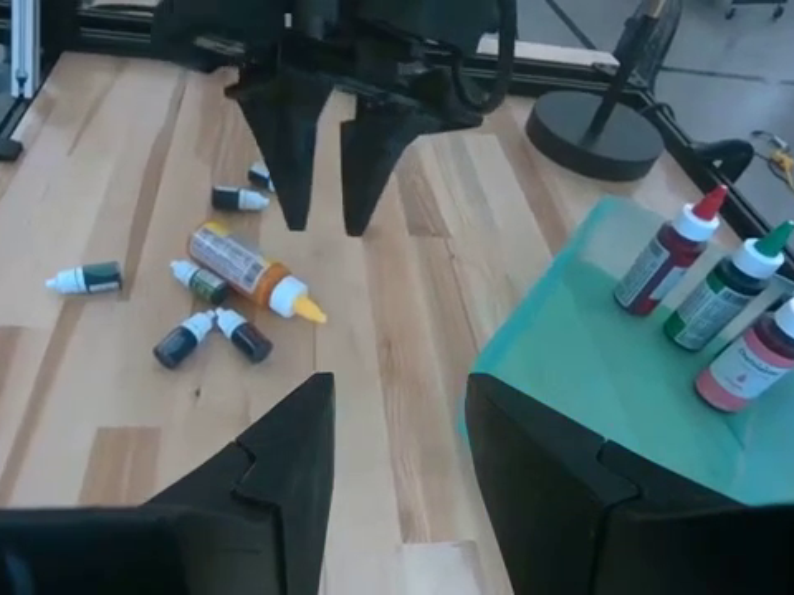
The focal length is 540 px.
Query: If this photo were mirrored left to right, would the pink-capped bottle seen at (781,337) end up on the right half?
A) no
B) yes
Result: A
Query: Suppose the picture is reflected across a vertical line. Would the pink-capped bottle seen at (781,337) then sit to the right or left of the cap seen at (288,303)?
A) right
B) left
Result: B
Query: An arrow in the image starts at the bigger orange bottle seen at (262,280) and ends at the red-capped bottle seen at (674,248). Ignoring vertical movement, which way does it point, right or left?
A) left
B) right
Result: B
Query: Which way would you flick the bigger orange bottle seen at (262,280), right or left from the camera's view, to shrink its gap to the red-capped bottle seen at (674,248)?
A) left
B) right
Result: B
